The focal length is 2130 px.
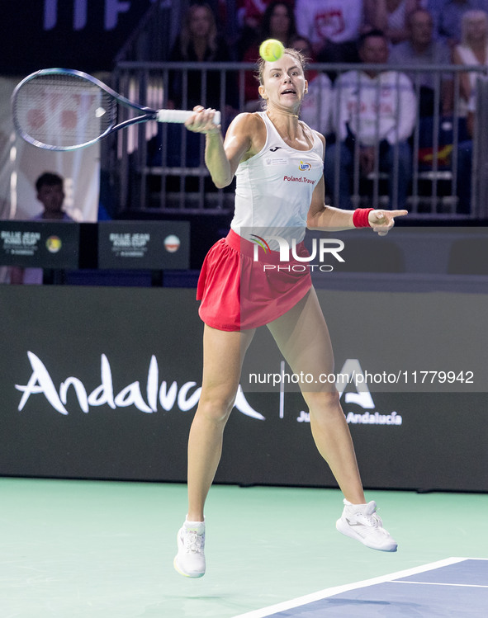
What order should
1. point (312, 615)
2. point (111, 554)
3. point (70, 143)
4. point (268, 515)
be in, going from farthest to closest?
point (70, 143), point (268, 515), point (111, 554), point (312, 615)

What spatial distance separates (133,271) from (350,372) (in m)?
3.93

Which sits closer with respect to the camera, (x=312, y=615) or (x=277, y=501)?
(x=312, y=615)

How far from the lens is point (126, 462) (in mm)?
11609

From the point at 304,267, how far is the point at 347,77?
923cm

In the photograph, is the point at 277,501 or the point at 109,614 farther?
the point at 277,501

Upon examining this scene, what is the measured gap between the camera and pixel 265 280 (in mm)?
7340

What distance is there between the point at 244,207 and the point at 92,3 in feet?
34.3

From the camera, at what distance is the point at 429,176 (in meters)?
16.4

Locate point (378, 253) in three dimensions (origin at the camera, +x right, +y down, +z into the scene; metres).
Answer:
(0.88, -0.36, 14.00)

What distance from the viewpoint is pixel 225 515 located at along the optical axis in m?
10.1

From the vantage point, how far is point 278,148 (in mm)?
7262

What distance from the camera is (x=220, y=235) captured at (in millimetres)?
15187

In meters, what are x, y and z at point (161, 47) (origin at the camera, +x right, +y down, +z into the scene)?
(-0.68, -2.16, 17.58)

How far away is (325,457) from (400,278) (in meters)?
4.72

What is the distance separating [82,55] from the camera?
1714 centimetres

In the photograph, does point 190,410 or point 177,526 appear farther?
point 190,410

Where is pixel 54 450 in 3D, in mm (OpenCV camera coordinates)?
(-1039, 773, 11656)

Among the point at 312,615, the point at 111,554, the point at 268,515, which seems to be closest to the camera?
the point at 312,615

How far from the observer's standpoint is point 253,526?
970 centimetres

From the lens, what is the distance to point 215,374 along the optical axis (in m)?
7.20

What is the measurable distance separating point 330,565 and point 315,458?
3.13 m

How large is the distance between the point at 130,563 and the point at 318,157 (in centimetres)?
182
